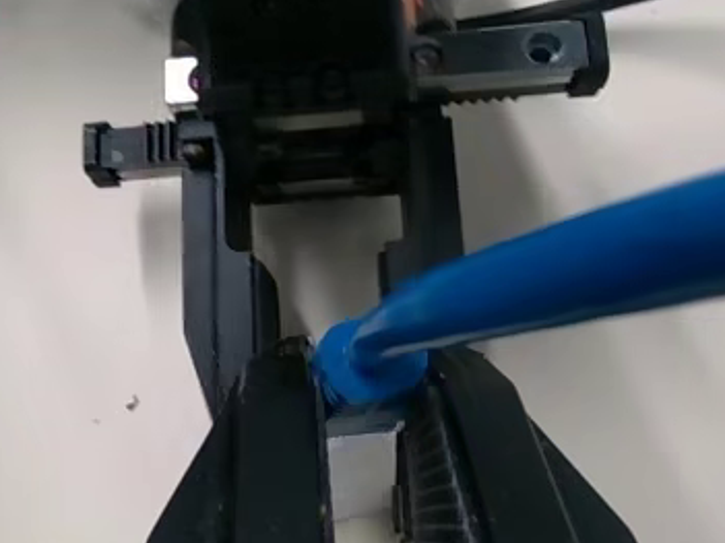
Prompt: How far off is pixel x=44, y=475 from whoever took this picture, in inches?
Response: Maybe 6.3in.

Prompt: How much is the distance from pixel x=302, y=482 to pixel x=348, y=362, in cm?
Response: approx 1.4cm

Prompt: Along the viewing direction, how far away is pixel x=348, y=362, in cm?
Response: The camera is 7.9cm from pixel x=348, y=362.

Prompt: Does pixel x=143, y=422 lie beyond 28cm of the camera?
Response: No

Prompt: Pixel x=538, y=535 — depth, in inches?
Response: Roughly 2.6in from the viewpoint.

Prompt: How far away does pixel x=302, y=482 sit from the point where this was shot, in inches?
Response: Pixel x=302, y=482 sits about 2.7in away.

